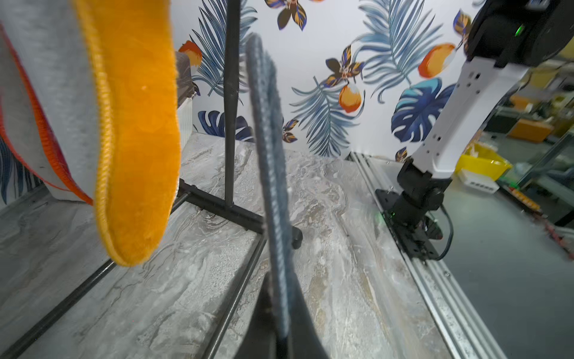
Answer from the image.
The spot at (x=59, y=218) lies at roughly thirty-four centimetres from the camera.
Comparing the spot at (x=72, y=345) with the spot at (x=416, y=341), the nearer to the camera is the spot at (x=72, y=345).
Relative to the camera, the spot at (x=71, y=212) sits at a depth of thirty-five centimetres.
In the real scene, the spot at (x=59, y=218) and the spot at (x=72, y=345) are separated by twenty-one centimetres, point to point.
